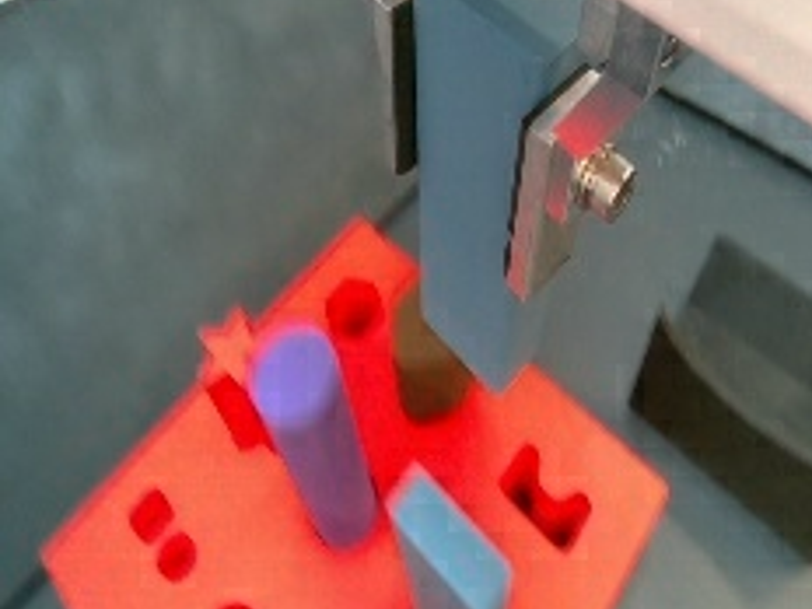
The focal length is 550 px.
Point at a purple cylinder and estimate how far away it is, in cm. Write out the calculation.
Pixel: (309, 421)
Edges: (282, 453), (351, 421)
Size in the image = √((351 − 282)² + (453 − 421)²) = 76 px
True size ≈ 2.8 cm
Distance = focal length × true size / size in the image = 550 × 2.8 / 76 = 20.3 cm
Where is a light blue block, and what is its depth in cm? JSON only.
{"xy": [449, 579], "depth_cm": 16.6}
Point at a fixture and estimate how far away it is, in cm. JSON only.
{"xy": [754, 386], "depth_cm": 34.8}
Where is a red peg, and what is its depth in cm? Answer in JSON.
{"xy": [229, 344], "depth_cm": 27.1}
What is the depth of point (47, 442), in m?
0.323
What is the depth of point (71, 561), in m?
0.278
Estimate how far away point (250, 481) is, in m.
0.293
